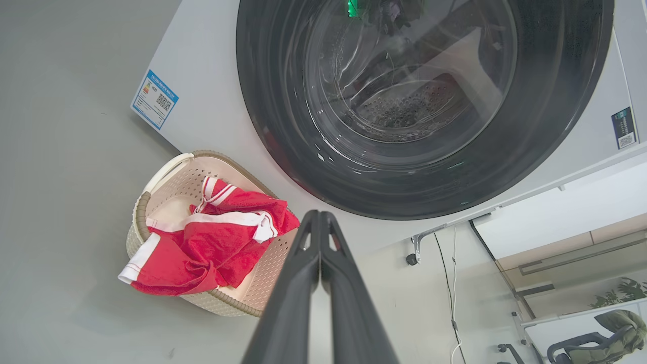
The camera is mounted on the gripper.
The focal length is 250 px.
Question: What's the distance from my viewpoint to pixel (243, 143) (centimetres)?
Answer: 47.2

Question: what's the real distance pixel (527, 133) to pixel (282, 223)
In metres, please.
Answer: 0.408

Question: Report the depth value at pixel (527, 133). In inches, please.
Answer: 12.9

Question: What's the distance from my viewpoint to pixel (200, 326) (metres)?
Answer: 0.434

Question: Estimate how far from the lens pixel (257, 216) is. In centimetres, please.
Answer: 43.3

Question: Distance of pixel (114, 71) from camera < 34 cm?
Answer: no

